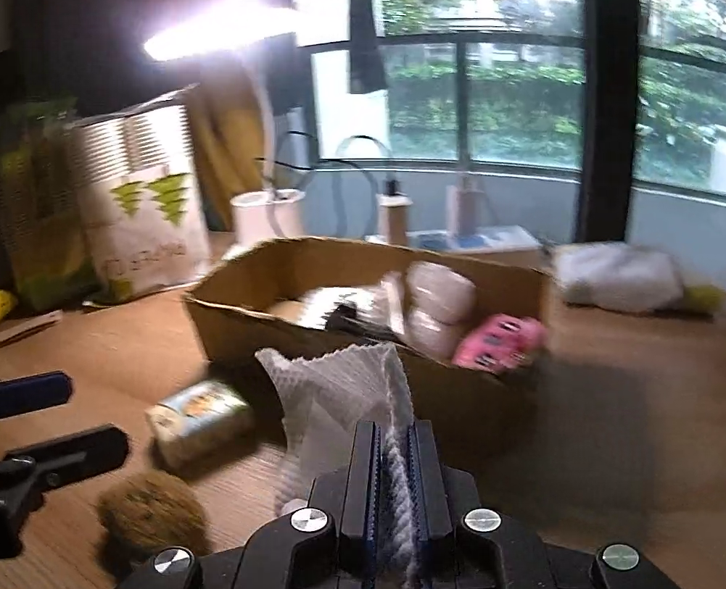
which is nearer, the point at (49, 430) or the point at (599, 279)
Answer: The nearer to the camera, of the point at (49, 430) and the point at (599, 279), is the point at (49, 430).
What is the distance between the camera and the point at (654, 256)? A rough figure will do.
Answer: Seen from the camera, the point at (654, 256) lies at a depth of 15 in.
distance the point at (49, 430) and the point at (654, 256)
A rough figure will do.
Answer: The vector from the point at (49, 430) to the point at (654, 256) has a length of 23 in.
